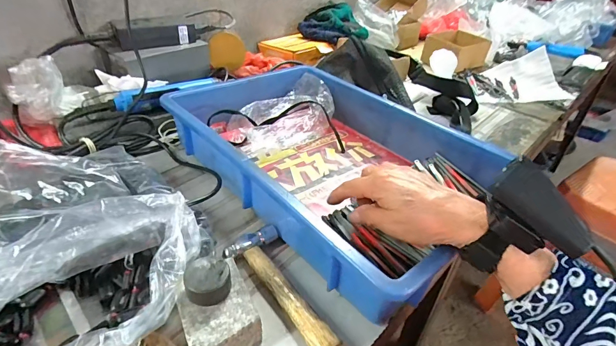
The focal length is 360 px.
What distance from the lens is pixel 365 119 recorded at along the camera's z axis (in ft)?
1.949

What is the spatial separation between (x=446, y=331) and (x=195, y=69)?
1038 millimetres

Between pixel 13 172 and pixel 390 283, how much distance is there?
0.364 m

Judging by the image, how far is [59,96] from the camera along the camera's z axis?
523 mm

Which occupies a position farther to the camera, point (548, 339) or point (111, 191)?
point (111, 191)

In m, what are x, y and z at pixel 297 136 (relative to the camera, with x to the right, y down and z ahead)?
(-0.017, -0.060, 0.578)

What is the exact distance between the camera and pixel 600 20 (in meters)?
1.209

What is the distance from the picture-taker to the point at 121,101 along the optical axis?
536 millimetres

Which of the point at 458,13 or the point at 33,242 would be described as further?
the point at 458,13

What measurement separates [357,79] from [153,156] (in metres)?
0.383

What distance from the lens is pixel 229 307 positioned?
0.298 metres

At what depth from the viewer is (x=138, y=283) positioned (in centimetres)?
32.7

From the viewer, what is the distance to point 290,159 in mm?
534

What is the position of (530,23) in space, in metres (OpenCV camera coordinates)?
(0.713, -0.478, 1.137)

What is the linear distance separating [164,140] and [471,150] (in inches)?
17.36

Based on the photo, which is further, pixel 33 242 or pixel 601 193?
pixel 601 193

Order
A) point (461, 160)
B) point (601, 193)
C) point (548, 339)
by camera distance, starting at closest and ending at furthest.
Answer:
point (548, 339), point (461, 160), point (601, 193)

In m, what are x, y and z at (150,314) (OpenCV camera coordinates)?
(-0.128, 0.115, 0.289)

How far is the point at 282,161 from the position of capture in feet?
1.733

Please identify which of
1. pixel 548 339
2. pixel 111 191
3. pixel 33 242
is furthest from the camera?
pixel 111 191

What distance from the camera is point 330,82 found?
24.62 inches

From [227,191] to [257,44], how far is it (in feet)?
1.652

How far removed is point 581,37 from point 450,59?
0.891 m
